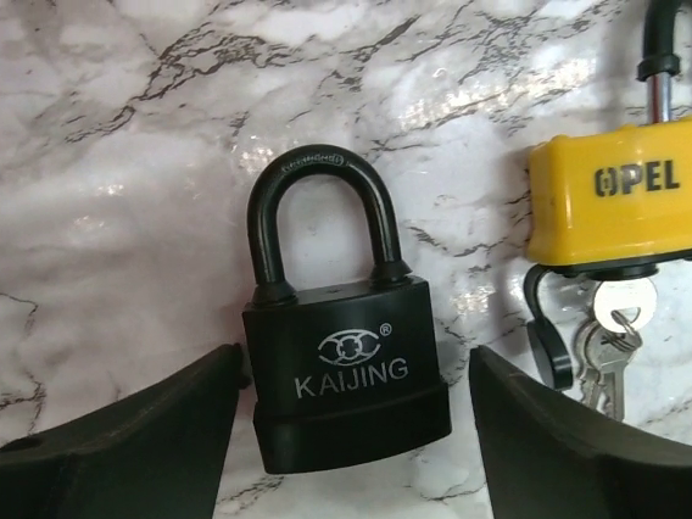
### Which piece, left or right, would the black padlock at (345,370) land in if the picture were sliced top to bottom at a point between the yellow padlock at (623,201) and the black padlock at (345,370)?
left

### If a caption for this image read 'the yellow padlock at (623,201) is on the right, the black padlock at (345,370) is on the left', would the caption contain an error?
no

